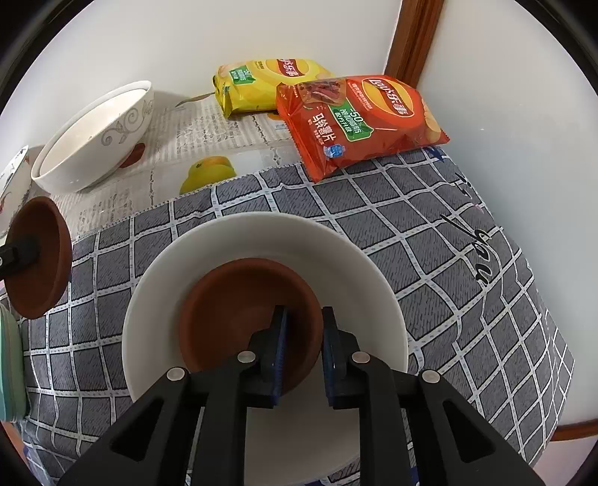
Query: Estimate depth: the point at x=421, y=320. Reply in plain English.
Result: Roughly 5.4 in.
Query: Which one is more in the foreground, the point at x=177, y=166 or the point at x=172, y=313? Reply in plain English.
Result: The point at x=172, y=313 is the nearer one.
Query: From the camera's viewpoint, is the point at x=241, y=128 closer in than the point at x=420, y=274?
Result: no
Query: how far apart the point at x=421, y=320 and the point at x=241, y=128
Reply in plain English.
Result: Close to 10.4 in.
